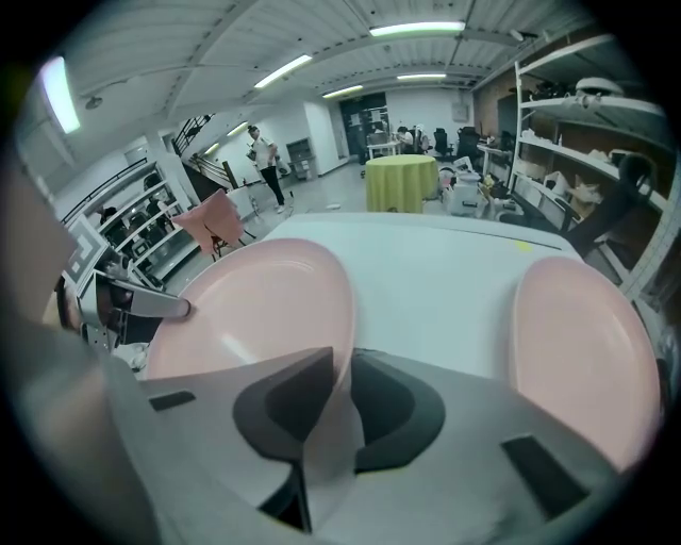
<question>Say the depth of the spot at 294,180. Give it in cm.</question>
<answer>Approximately 497.1 centimeters</answer>
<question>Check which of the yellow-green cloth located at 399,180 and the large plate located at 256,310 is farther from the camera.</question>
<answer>The yellow-green cloth</answer>
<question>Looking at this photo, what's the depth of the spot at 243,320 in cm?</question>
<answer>Approximately 15.8 centimeters</answer>
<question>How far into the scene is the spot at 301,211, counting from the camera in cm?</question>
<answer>Approximately 269.3 centimeters</answer>
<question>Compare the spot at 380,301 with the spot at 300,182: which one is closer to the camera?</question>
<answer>The spot at 380,301</answer>
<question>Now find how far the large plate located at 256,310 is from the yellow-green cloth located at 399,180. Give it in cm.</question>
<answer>Approximately 126.7 centimeters</answer>
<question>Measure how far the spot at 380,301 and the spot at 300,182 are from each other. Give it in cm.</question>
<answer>Approximately 566.1 centimeters</answer>
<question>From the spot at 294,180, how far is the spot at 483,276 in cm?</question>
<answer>Approximately 597.2 centimeters</answer>
